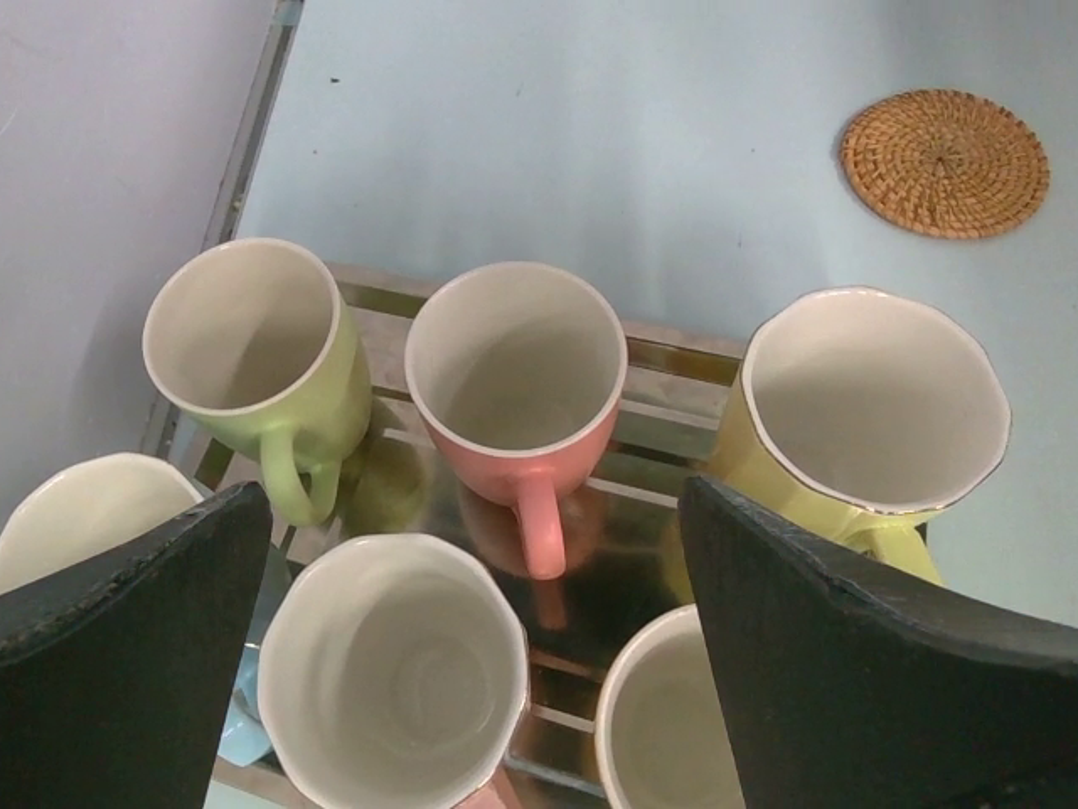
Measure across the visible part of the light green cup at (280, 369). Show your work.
Actual size ≈ 10.7 cm
Opposite edges: (183, 266), (354, 447)
Size in the image = sqrt((354 - 183)^2 + (447 - 266)^2) = 249 px
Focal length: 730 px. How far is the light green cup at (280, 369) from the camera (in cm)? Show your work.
Depth = focal length * actual size / size in the image = 730 * 10.7 / 249 = 31.4 cm
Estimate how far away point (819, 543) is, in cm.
10.5
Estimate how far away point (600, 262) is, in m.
0.404
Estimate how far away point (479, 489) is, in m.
0.295
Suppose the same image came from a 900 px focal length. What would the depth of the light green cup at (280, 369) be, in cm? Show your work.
Depth = focal length * actual size / size in the image = 900 * 10.7 / 249 = 38.7 cm
